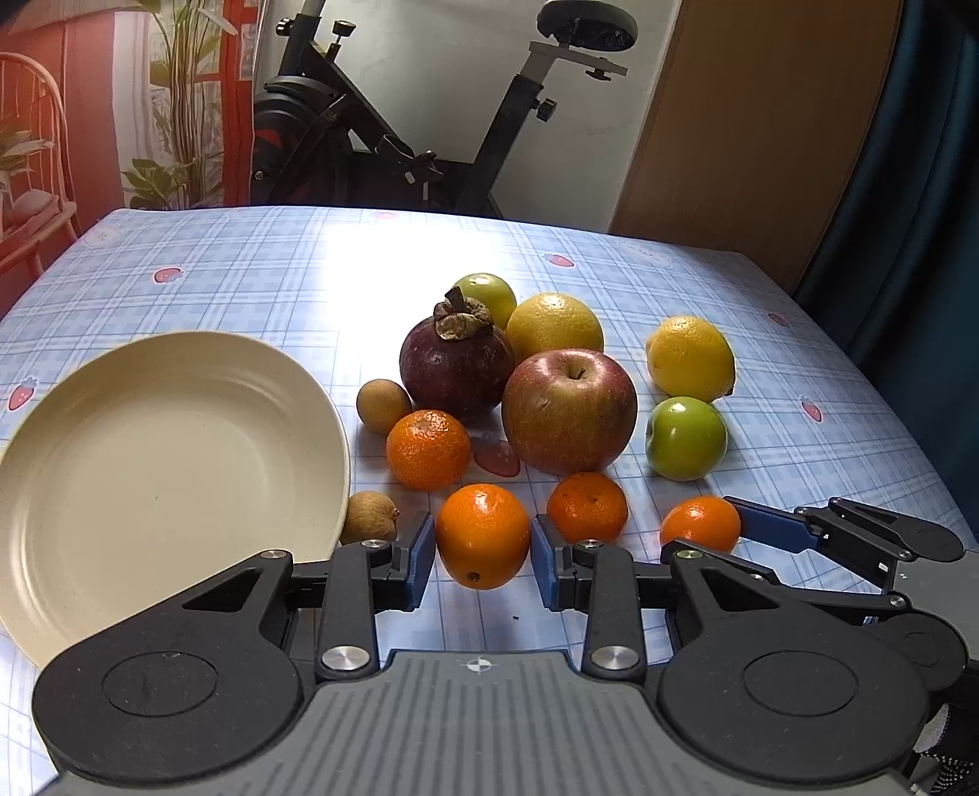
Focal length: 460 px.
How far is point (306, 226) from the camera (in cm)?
38.7
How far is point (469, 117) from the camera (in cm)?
108.5
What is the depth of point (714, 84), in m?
0.44
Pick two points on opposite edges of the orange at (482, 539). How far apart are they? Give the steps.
Actual size ≈ 3.5 cm
Edge pixels: (482, 484), (482, 589)
Size in pixels = 589 − 484 = 105 px
